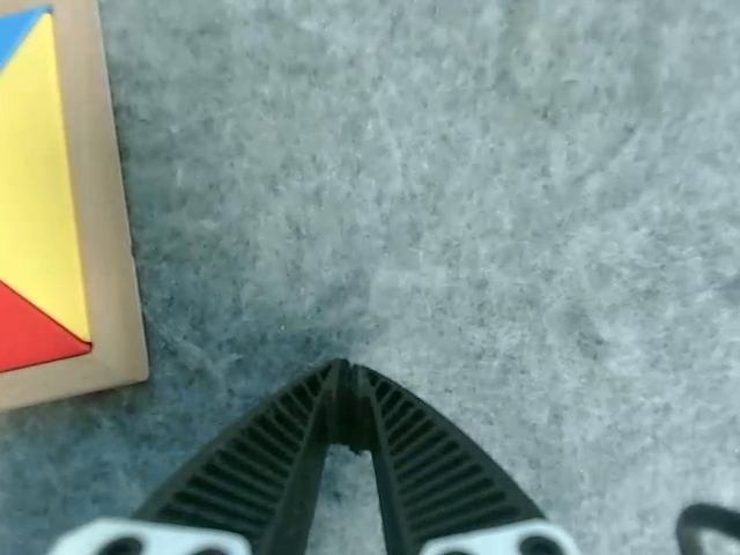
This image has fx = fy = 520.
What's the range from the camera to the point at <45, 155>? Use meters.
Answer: 0.142 meters.
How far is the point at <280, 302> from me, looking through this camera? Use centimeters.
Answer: 13.9 centimeters.
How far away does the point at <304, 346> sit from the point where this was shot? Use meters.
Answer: 0.137 meters.
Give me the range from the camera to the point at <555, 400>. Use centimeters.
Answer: 12.9 centimeters.
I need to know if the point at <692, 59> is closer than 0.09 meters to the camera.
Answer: No.
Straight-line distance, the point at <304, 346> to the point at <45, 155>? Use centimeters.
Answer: 8.7 centimeters.
